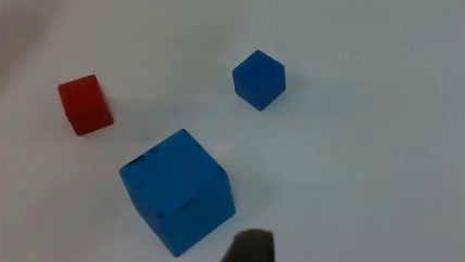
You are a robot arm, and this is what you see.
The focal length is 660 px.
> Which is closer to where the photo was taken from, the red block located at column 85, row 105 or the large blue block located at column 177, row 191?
the large blue block
